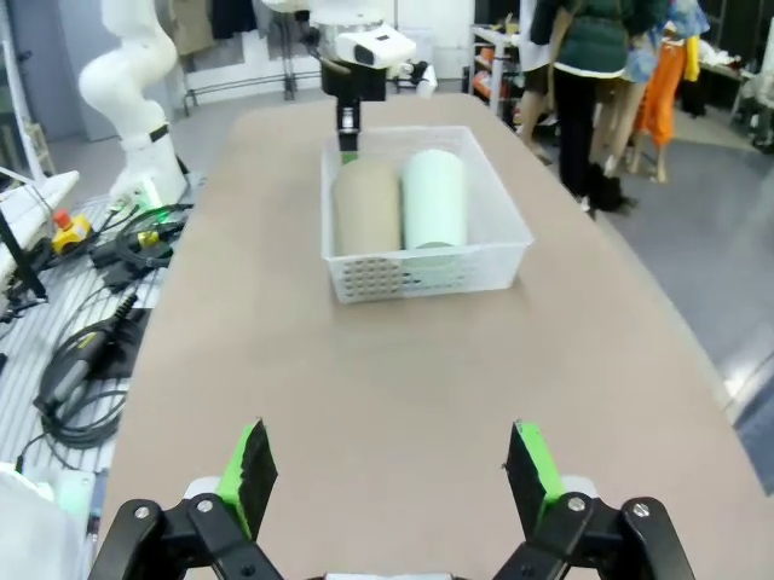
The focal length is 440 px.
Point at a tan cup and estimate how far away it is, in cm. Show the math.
Position in the image: (367, 206)
Edges: (334, 206), (400, 204)
Size in pixels = sqrt((400 - 334)^2 + (206 - 204)^2) = 66 px
Actual size ≈ 7.3 cm
Distance from the camera = focal length * actual size / size in pixels = 440 * 7.3 / 66 = 48.7 cm
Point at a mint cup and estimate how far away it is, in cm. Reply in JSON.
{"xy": [433, 199], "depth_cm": 47.8}
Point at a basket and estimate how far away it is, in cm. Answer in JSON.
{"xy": [423, 272], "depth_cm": 44.0}
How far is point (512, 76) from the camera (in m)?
2.570
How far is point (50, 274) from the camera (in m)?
0.752
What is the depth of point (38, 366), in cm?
57.4
